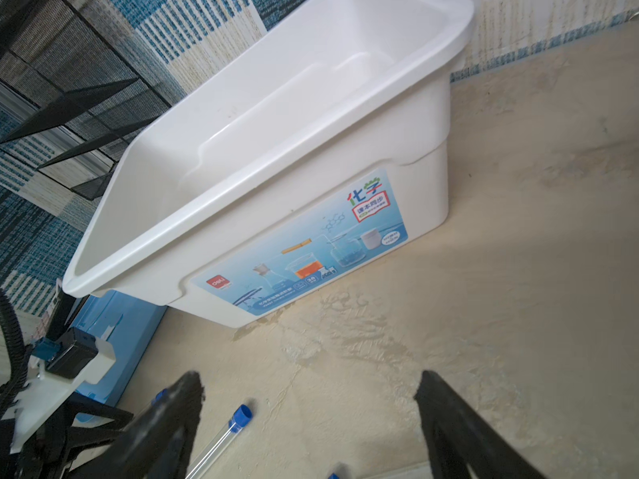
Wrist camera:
- point [93, 253] z distance from camera: 0.223 m
- viewer distance to point [227, 38]: 0.425 m
- point [252, 151] → point [582, 37] length: 0.434 m
- depth offset point [106, 117] relative to point [232, 116]: 0.246 m
- depth at point [252, 151]: 0.371 m
- point [615, 43] depth (from camera): 0.296 m
- camera range to point [582, 37]: 0.341 m
